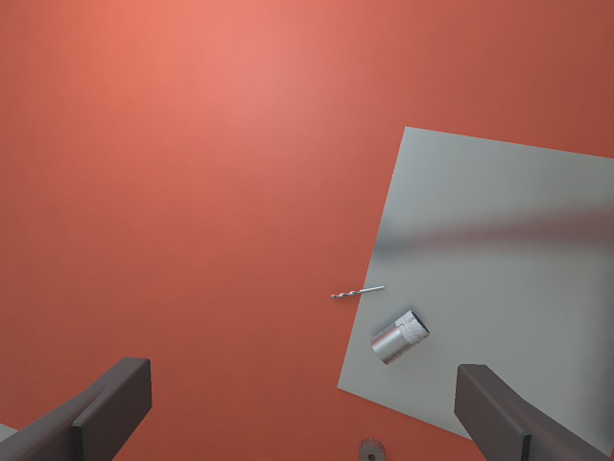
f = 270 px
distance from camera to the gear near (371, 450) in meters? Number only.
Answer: 0.342
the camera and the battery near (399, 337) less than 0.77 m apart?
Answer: Yes
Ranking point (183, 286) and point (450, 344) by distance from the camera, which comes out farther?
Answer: point (183, 286)
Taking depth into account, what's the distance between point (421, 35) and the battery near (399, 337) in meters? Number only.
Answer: 0.352
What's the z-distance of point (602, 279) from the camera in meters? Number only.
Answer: 0.288
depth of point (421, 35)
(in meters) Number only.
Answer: 0.324
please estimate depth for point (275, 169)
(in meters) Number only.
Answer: 0.374
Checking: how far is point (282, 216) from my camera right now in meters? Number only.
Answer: 0.374
